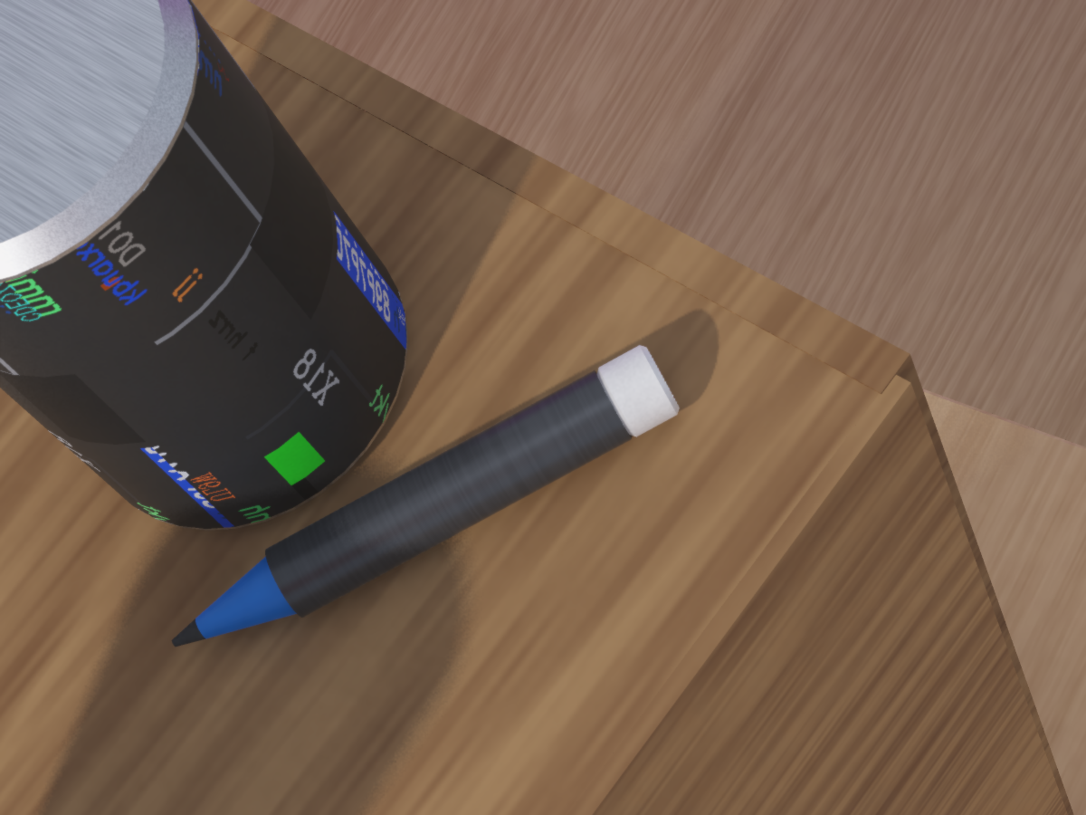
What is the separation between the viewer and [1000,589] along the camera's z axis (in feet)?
3.024

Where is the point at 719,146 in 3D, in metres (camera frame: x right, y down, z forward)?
(0.159, -0.236, 2.032)

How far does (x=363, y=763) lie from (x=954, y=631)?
15.7 centimetres

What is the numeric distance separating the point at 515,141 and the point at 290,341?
1.698 metres

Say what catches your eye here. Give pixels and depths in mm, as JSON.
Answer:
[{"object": "marker", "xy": [445, 495], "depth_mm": 437}]

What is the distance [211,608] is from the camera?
446 millimetres

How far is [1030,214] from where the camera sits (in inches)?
74.91

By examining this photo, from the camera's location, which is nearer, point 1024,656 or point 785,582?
point 785,582

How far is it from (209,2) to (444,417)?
136mm

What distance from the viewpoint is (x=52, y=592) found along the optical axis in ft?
1.551

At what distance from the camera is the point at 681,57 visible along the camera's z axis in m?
2.090

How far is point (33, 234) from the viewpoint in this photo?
372 millimetres

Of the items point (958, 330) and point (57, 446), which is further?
point (958, 330)

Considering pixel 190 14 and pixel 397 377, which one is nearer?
pixel 190 14

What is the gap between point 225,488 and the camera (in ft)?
1.461

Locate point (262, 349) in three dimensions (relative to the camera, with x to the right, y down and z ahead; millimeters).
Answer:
(-52, -11, 419)

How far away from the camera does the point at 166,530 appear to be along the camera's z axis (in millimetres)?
471

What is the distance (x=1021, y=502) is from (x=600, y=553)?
533 millimetres
